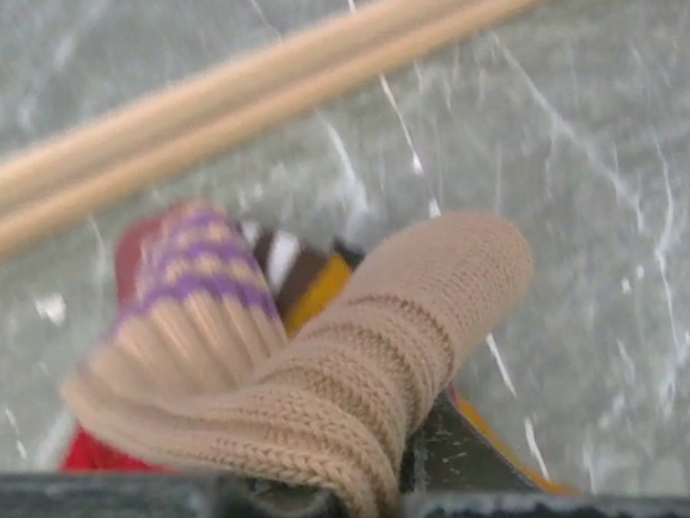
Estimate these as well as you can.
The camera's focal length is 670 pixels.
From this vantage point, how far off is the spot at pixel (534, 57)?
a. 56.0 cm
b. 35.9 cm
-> b
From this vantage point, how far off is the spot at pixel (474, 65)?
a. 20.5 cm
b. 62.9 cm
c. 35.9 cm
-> c
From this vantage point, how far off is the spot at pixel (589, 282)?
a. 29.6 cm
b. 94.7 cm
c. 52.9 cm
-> a
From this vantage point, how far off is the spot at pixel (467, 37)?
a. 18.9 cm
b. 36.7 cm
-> b
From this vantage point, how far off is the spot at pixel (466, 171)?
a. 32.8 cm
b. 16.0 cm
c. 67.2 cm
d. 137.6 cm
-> a
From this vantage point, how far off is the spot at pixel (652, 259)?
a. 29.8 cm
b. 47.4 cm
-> a
